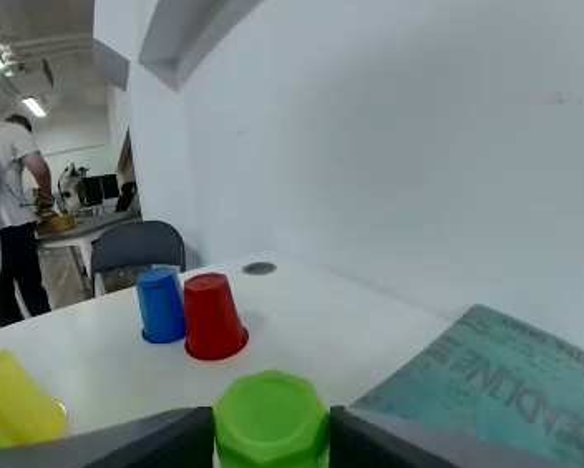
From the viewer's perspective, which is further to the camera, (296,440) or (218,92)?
(218,92)

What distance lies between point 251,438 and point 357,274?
1.197 feet

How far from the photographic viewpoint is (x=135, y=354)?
23.3cm

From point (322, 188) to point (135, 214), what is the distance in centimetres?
171.1

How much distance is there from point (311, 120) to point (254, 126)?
192 millimetres

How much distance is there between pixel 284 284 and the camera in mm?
409

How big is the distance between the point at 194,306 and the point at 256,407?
16.5 centimetres

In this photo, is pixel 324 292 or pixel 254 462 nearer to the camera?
pixel 254 462

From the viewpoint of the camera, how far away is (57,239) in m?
1.16

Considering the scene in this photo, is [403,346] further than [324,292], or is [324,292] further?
[324,292]

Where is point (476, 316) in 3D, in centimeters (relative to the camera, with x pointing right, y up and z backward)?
(21.0, -8.2, -24.0)

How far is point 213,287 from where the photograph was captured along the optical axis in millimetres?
228

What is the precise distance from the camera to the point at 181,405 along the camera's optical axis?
16.9 centimetres

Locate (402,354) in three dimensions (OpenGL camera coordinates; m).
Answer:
(0.118, -0.121, -0.232)

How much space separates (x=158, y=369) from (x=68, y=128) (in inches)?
229.17

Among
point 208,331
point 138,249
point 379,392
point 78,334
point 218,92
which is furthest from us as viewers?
point 138,249

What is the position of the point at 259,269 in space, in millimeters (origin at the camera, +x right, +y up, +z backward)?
(-62, -68, -480)

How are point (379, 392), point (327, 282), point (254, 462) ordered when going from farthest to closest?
point (327, 282), point (379, 392), point (254, 462)

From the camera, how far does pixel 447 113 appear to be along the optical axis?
0.880 feet

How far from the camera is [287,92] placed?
1.553 ft

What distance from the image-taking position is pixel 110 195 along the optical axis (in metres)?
3.66

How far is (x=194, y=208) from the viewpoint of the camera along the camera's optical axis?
1055 millimetres

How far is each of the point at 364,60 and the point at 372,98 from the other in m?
0.06
